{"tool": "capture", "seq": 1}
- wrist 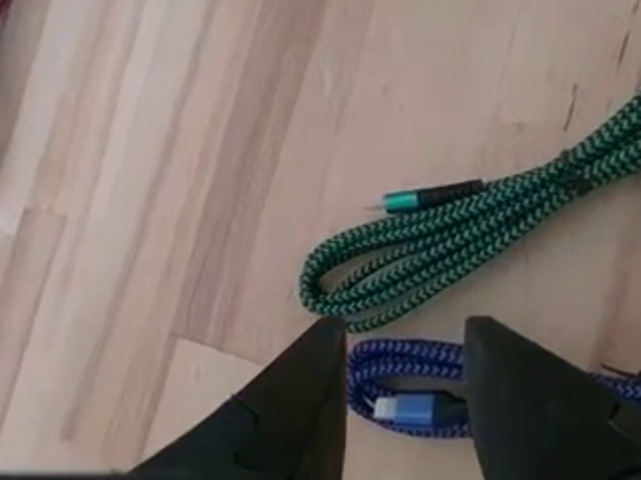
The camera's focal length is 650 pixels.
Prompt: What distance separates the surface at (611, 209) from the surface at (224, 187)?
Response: 0.131 m

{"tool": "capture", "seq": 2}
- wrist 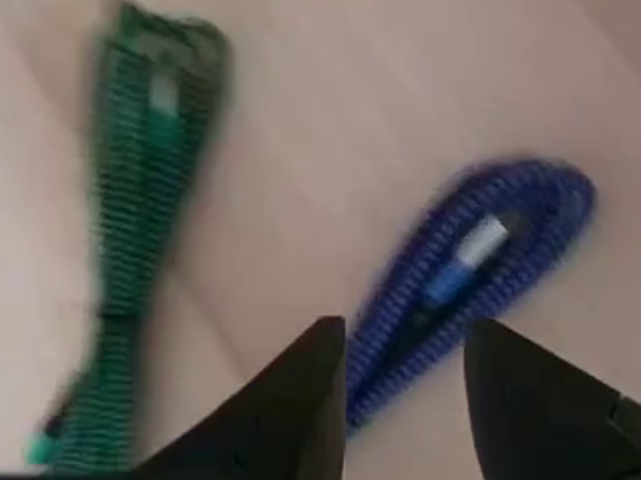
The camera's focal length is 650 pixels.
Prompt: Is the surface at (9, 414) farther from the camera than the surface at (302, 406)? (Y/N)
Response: Y

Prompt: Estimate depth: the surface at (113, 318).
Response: Close to 0.178 m.

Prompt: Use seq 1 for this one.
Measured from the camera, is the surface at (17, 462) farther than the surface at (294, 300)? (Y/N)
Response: Y

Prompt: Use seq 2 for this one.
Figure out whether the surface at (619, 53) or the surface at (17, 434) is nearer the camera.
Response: The surface at (619, 53) sits closer.

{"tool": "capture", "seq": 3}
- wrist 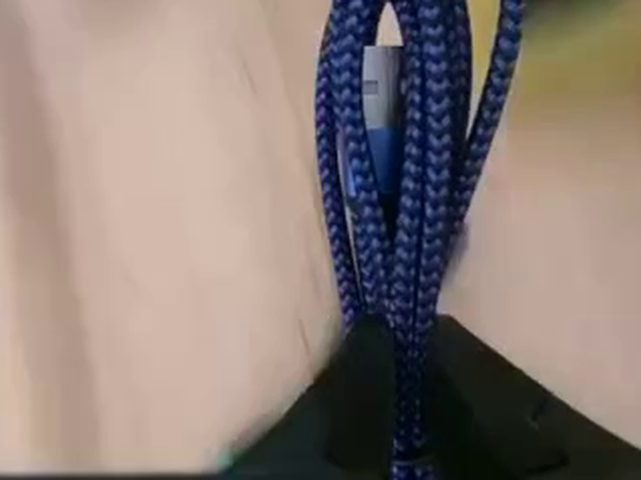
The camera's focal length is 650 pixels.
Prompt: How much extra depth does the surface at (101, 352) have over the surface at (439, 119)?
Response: Around 0.168 m deeper.

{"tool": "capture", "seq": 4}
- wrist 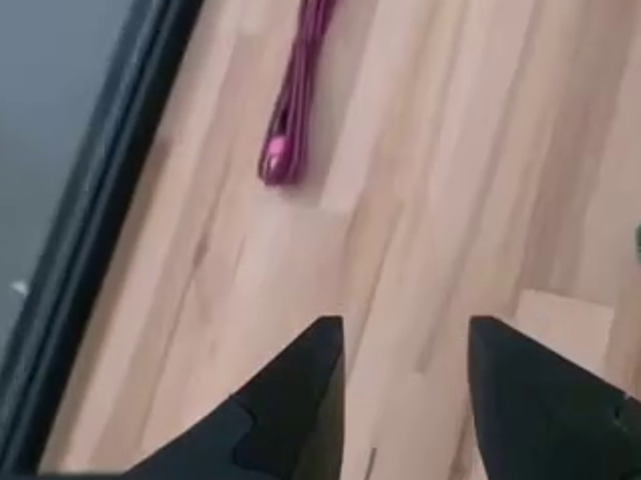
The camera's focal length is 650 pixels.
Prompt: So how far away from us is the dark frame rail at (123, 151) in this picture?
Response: Roughly 0.415 m.

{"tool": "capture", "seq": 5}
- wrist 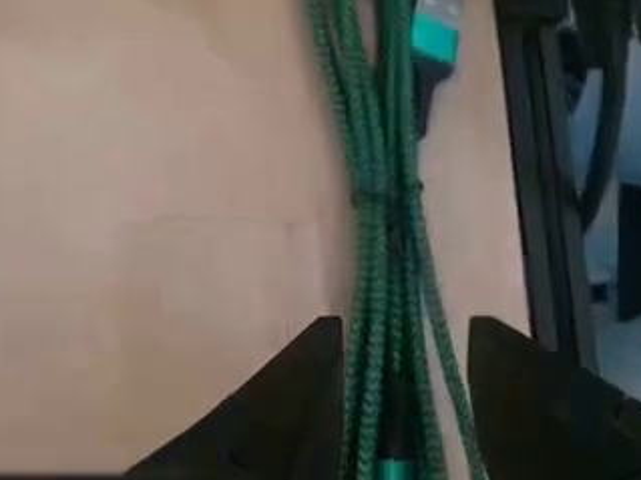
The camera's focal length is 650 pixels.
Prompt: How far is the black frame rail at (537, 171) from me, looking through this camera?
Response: Approximately 0.176 m.

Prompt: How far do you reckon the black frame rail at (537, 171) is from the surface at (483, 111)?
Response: My estimate is 0.022 m.

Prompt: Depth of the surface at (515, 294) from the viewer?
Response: 0.170 m.

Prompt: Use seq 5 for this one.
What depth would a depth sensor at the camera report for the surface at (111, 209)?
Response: Estimated at 0.143 m.

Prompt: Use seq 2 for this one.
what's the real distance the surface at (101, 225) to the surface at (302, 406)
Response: Roughly 0.119 m in a straight line.

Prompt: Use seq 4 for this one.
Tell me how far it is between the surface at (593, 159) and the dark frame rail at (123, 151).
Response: About 0.278 m, straight-line.

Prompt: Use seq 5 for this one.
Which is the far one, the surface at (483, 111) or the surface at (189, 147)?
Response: The surface at (483, 111), by depth.

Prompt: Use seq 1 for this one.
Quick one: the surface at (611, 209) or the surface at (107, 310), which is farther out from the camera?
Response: The more distant is the surface at (107, 310).

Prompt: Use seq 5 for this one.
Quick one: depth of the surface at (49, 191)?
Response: Maybe 0.140 m.

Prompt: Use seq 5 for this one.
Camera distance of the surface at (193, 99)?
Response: I'd say 0.152 m.

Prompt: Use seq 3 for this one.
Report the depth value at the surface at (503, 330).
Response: 0.224 m or so.

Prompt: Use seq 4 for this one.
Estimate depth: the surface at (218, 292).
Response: Looks like 0.378 m.

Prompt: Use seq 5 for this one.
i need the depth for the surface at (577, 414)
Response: Roughly 0.068 m from the viewpoint.

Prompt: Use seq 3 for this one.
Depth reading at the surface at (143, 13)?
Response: 0.293 m or so.

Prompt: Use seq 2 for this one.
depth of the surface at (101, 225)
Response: Close to 0.176 m.

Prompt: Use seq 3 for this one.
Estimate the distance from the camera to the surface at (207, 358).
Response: Estimated at 0.252 m.

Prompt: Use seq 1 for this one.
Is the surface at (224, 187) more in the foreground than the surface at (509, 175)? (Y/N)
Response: N

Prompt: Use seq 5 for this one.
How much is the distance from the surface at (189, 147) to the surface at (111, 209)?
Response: Around 0.022 m, point to point.

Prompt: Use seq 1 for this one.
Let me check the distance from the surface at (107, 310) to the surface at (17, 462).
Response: About 0.070 m apart.

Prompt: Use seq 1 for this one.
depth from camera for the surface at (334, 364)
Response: Around 0.086 m.

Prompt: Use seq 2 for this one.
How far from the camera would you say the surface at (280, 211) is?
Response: It's about 0.174 m away.

